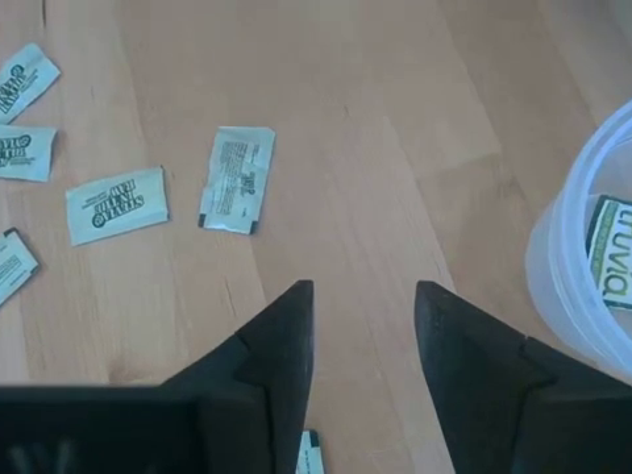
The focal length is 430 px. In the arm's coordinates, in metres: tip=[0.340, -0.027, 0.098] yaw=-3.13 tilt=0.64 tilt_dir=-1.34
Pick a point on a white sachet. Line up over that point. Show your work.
White sachet: at (8, 149)
Where the gripper would land: (373, 329)
Error right in the image ≈ -0.226 m
Error up in the image ≈ 0.112 m
Image right, in the arm's axes = (cos(yaw), sin(yaw)) = (cos(-3.13), sin(-3.13)) = (-1.000, -0.012)
Image up, in the arm's axes = (-sin(yaw), cos(yaw)) = (0.012, -1.000)
Move = error right · image right + error up · image up = -0.226 · (-1.000, -0.012) + 0.112 · (0.012, -1.000) = (0.227, -0.109) m
Goal = tip + move = (0.340, -0.027) + (0.227, -0.109) = (0.567, -0.136) m
Distance to move = √(0.227² + (-0.109)²) = 0.252 m
Lined up before the move (within 0.02 m)? 0.252 ≥ 0.02, so no
